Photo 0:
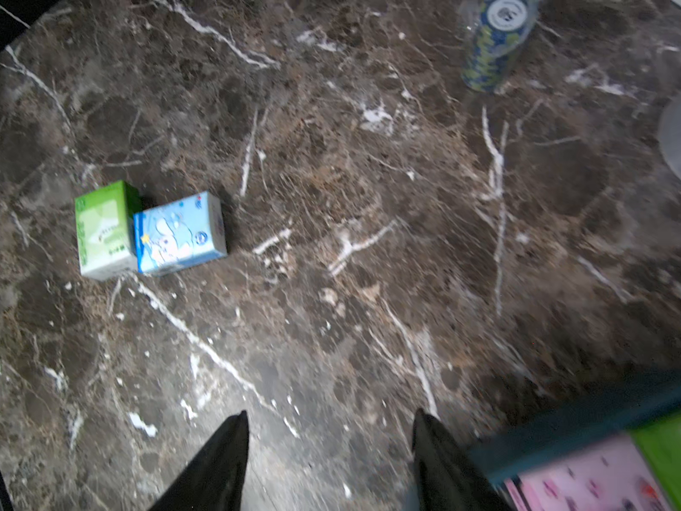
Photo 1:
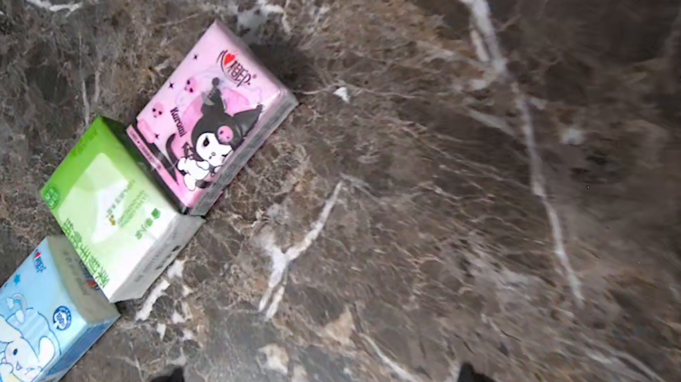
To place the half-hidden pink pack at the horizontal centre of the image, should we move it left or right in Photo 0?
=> left
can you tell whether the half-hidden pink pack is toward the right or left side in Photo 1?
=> left
